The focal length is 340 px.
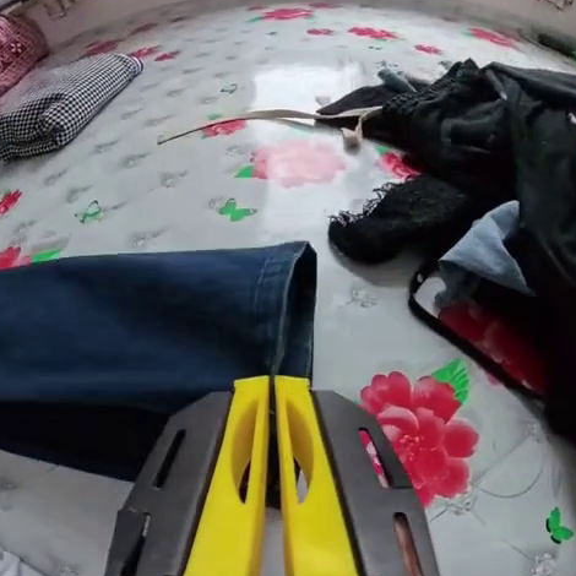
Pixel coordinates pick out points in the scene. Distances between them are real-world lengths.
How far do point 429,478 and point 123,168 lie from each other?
0.722 m

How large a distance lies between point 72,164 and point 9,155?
325 millimetres

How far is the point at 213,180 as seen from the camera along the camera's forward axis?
573 mm

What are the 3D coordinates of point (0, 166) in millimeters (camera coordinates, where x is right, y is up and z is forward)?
(-825, 431, 803)

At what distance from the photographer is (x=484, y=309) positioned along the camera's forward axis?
404 mm

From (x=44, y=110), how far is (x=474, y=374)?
3.500ft

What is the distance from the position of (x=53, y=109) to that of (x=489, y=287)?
3.273ft

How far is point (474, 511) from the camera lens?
0.876 feet

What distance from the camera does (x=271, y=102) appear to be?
2.407ft

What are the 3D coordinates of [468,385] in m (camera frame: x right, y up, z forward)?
(0.206, -0.098, 0.349)

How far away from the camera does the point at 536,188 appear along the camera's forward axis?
36.8 cm

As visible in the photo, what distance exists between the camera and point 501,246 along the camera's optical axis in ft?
1.168

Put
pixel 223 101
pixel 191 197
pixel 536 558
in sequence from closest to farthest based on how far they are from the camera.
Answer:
pixel 536 558
pixel 191 197
pixel 223 101

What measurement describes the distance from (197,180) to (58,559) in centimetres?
59.1

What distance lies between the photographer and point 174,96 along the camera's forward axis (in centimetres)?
81.5

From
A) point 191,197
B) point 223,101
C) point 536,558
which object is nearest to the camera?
point 536,558

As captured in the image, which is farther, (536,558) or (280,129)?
(280,129)

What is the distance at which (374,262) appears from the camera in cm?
44.9

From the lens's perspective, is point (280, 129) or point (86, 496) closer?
point (86, 496)

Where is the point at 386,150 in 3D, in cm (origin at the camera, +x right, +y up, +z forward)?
(17.6, 25.4, 60.4)

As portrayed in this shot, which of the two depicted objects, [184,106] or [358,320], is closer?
[358,320]

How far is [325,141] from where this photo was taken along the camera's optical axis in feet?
2.046

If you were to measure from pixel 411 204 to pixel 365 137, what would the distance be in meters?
0.247
